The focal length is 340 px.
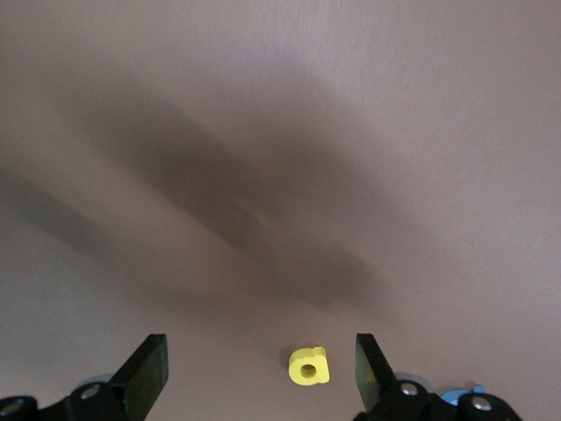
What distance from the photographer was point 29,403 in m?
0.10

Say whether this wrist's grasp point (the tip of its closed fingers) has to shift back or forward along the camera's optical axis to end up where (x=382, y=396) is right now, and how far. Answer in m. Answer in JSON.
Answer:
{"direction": "back", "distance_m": 0.060}

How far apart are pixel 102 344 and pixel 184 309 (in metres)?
0.06

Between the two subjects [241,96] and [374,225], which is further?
[374,225]

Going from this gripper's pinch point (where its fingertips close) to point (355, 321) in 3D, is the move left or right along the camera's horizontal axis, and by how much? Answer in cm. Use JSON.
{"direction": "right", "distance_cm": 5.4}

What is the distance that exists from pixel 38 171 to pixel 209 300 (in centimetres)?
11.2

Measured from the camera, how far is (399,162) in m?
0.17

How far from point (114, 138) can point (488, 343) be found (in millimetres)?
249

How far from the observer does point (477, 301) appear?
0.20m

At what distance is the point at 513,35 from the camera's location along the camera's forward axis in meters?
0.15

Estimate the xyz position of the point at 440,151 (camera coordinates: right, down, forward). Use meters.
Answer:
(0.078, -0.031, 0.167)

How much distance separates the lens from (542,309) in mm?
205

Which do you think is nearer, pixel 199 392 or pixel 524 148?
pixel 524 148

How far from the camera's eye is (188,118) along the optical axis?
0.16 meters

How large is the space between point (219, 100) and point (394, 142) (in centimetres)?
8.6

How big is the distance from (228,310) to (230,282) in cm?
2.0

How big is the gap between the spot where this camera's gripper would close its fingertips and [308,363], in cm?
6.2

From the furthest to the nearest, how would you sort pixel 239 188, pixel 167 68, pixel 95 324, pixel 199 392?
pixel 199 392
pixel 95 324
pixel 239 188
pixel 167 68

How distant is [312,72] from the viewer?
15.3cm

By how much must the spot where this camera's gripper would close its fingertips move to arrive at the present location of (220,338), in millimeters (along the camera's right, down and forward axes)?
(-29, 15, 47)

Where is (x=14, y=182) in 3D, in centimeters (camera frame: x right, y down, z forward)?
(-13.7, -1.6, 17.2)

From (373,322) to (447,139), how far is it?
0.11 metres

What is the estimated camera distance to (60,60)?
0.15m

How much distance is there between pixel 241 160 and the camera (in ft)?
0.55

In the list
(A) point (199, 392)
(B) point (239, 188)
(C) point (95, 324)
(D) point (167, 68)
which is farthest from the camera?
(A) point (199, 392)

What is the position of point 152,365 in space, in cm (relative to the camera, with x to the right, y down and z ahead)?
(-5.2, 6.0, 13.4)
